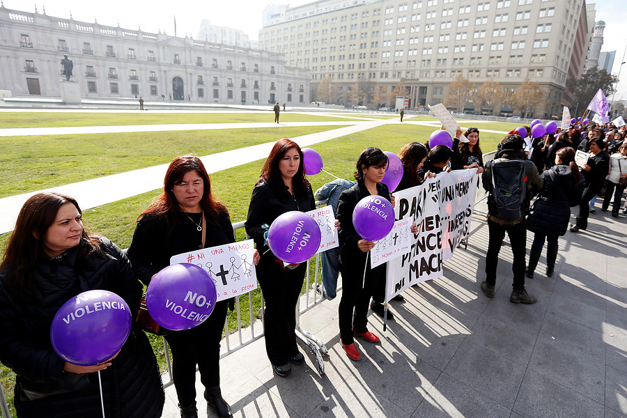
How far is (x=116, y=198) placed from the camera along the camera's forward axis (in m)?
7.45

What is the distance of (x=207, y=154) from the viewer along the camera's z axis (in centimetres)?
1272

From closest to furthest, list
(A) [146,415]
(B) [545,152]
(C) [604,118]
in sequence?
(A) [146,415] < (B) [545,152] < (C) [604,118]

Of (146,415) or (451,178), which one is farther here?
(451,178)

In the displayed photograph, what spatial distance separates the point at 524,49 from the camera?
226ft

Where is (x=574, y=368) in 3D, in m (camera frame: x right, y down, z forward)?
(2.73, 1.66, 3.46)

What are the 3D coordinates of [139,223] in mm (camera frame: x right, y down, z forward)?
(-1226, 101, 2336)

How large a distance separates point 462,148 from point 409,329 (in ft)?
11.6

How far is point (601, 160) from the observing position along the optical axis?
734 cm

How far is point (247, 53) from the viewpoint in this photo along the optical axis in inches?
3125

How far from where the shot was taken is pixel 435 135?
225 inches

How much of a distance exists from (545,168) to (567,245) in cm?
380

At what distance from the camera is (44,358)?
66.4 inches

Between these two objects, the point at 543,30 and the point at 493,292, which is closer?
the point at 493,292

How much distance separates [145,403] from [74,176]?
872cm

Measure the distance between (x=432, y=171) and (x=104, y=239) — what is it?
165 inches

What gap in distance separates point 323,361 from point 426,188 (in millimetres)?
2449

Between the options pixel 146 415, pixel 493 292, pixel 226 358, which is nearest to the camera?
pixel 146 415

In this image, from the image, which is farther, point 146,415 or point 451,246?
point 451,246

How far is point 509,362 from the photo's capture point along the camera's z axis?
3.53 meters

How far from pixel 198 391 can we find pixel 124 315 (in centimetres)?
172

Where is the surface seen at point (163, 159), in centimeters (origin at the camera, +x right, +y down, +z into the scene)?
(-511, -167, 1128)

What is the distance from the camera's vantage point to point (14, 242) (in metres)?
1.76
